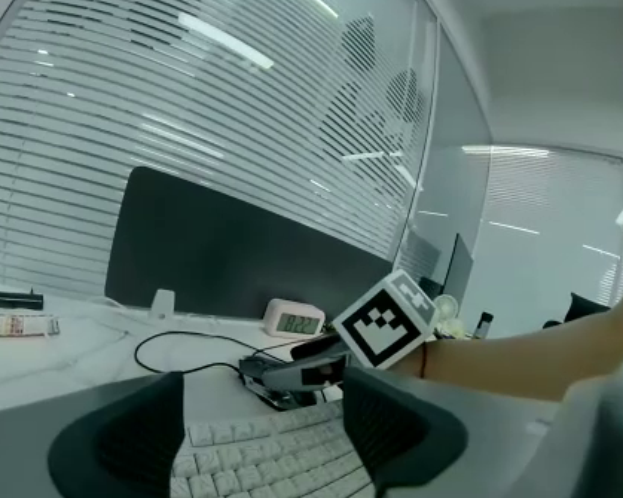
### Tell me how far into the scene point <455, 253> sits, measured from the camera.
Maybe 36.1 in.

### What depth does the camera see point <345, 103> at?
24.0 in.

### How far is point <133, 143> from me, looking through this camera?
Estimated at 11.9 in.

### Is point <394, 223> nearer to the camera than point <189, 228>, or the other way round?
Point <189, 228> is closer.

### Out of point <473, 314> and point <164, 295>, which is closer in?
It looks like point <164, 295> is nearer.

### What is the direct line distance between point <394, 223> and point <189, 228>?
Just about 29.7 in.

### what's the real distance point <473, 314> to point <133, 143>
Looks like 90.3 in.

